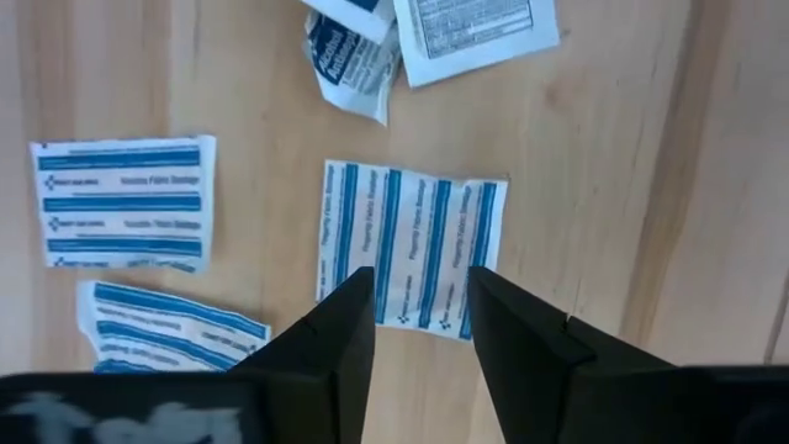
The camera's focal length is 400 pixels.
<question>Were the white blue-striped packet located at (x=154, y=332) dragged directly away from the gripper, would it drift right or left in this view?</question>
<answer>left</answer>
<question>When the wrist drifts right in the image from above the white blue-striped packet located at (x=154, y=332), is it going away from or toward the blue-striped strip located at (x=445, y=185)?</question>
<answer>toward</answer>
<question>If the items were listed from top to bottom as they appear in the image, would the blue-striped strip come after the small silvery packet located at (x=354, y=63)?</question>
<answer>yes</answer>
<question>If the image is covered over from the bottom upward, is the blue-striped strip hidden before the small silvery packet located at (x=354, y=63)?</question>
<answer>yes</answer>
